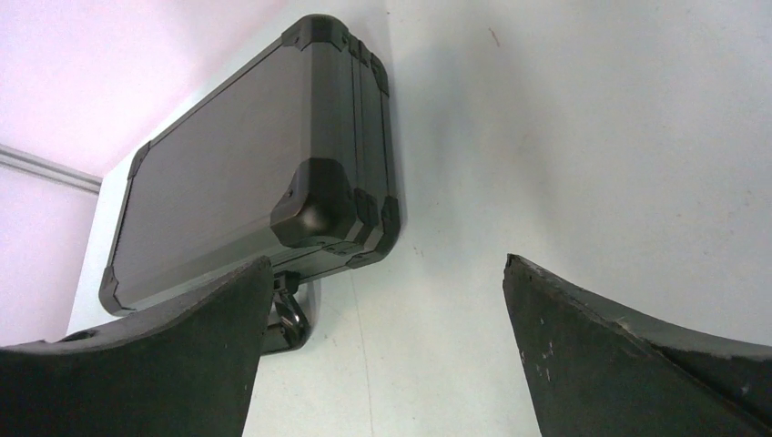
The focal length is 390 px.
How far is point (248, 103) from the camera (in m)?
0.328
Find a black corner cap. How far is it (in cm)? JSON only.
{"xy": [317, 27], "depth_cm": 30.9}
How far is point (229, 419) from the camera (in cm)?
10.7
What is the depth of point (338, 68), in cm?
30.3
